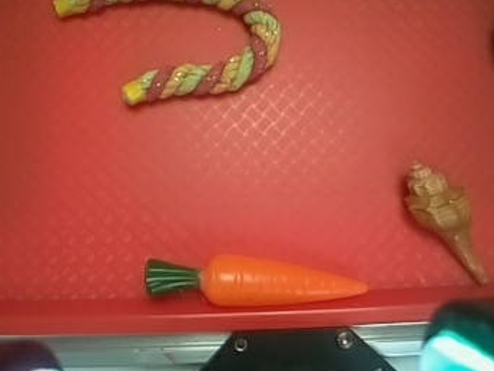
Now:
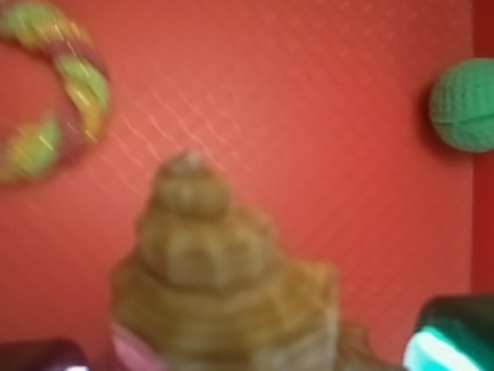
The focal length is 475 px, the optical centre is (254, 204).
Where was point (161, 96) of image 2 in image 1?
[311, 33]
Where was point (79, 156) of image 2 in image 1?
[263, 75]
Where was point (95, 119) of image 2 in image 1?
[275, 49]
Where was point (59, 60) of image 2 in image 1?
[249, 15]
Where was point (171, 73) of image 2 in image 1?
[316, 17]
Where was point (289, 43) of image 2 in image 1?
out of view
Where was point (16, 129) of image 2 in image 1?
[224, 62]
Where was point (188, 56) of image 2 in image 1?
[326, 5]
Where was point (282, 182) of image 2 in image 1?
[399, 82]
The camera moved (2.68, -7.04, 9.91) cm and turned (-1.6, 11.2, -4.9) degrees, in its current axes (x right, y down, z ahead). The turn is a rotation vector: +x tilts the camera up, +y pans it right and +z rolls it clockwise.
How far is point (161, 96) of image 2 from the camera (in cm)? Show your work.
In image 1: (311, 33)
Lens distortion: small
With the camera's turn undone = (311, 33) rotated by (1.6, -11.2, 4.9) degrees = (233, 21)
Shift in y = 21 − 96 = -75 px
Pixels from centre = 21 − 204 = -183 px
Depth = (focal length × move down − pixels from centre × move ahead) / shift = (475 × (-7.04) − (-183) × 9.91) / (-75) = (-3344 − (-1813.53)) / (-75) = -1530.47 / (-75) = 20.4 cm
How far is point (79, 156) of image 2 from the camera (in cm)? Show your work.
In image 1: (263, 75)
Lens distortion: small
With the camera's turn undone = (263, 75) rotated by (1.6, -11.2, 4.9) degrees = (181, 56)
Shift in x = 181 − 79 = 102 px
Pixels from centre = 181 − 254 = -73 px
Depth = (focal length × move right − pixels from centre × move ahead) / shift = (475 × 2.68 − (-73) × 9.91) / 102 = (1273 − (-723.43)) / 102 = 1996.43 / 102 = 19.6 cm
